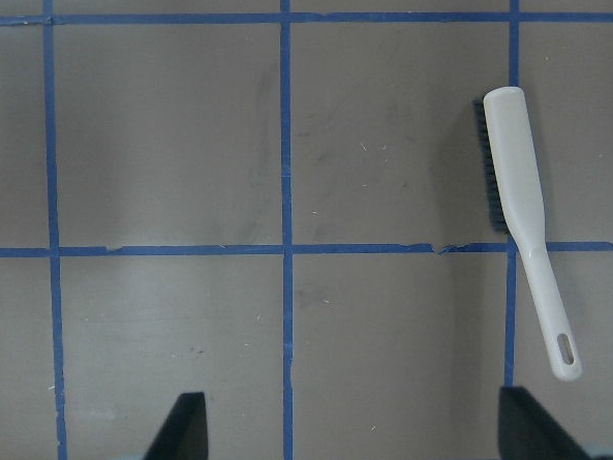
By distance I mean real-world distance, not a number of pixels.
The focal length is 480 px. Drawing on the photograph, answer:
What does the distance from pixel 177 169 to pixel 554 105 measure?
0.396 meters

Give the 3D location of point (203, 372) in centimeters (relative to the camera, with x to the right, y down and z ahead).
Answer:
(-11.0, 15.2, 51.4)

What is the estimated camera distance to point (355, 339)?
511mm

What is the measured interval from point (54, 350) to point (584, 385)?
0.570 m

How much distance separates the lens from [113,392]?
0.515m

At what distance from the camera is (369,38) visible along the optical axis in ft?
1.601

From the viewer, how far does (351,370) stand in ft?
1.684

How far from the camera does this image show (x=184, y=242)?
1.653ft

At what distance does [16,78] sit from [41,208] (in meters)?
0.135

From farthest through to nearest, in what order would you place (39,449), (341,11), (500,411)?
(39,449) → (341,11) → (500,411)

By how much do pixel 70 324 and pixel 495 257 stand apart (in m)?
0.454

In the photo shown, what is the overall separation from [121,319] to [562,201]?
0.482m

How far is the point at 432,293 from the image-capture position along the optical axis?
0.507m

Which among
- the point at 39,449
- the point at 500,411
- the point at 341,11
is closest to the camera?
the point at 500,411

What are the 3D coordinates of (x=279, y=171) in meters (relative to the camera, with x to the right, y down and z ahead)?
(-0.028, -0.061, 0.498)

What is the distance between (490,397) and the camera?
516mm

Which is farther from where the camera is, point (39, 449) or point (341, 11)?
point (39, 449)

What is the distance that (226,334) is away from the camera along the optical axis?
511 millimetres

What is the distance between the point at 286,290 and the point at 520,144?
0.273 metres

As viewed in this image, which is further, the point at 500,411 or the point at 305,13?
the point at 305,13

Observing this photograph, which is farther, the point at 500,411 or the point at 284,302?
the point at 284,302

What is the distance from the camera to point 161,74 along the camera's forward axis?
0.491 metres

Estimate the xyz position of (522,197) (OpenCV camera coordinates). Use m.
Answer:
(0.203, -0.030, 0.449)
